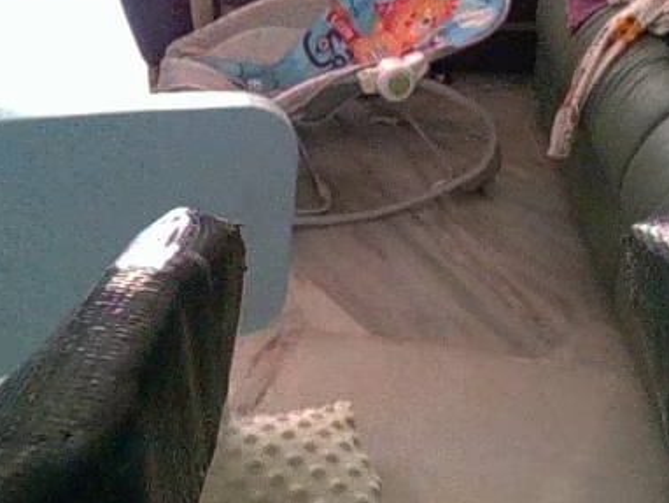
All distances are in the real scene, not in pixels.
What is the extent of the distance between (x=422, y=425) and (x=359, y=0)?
0.84 meters

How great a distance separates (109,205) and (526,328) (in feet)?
2.64

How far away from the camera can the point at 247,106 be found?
46.0cm

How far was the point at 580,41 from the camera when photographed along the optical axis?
1087 mm

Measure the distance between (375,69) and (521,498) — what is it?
67.1 centimetres

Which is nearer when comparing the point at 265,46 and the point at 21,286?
the point at 21,286

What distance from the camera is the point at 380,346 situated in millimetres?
1099

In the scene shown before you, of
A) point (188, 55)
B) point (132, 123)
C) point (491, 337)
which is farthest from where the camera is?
point (188, 55)

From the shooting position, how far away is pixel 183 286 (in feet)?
0.26

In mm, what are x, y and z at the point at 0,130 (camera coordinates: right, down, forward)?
(-195, -72, 430)

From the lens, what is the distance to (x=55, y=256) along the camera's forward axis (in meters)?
0.48

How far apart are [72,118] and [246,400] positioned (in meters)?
0.66

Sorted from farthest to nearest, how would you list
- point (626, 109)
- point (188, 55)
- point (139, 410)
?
point (188, 55) → point (626, 109) → point (139, 410)

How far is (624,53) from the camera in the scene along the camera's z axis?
0.99 m

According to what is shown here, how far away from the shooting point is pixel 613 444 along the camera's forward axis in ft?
3.20

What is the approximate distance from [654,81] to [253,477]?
738 mm

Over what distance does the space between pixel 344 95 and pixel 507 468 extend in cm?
64.2

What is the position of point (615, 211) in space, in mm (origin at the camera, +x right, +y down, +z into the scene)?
(394, -56, 974)

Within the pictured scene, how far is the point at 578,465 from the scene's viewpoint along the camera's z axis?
954 mm

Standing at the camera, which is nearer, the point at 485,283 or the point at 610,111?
the point at 610,111

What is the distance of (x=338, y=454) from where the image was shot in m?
0.54

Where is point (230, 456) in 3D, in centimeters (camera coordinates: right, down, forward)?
(-7.3, 14.5, 53.2)
